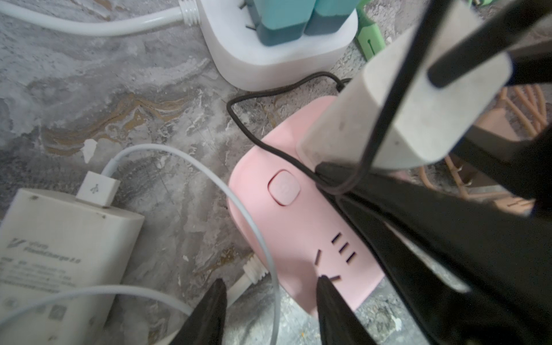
larger camera distance the spot at pixel (245, 329) or the spot at pixel (104, 236): The spot at pixel (245, 329).
the spot at pixel (223, 220) depth from viewpoint: 0.121 m.
camera range to the spot at pixel (187, 256): 0.114 m.
the spot at pixel (368, 315) z distance from camera: 0.134 m.
the spot at pixel (426, 330) depth (from camera): 0.067 m.
camera depth of the spot at pixel (111, 320): 0.101 m.
distance between the spot at pixel (111, 320) and the spot at pixel (187, 256): 0.046 m.
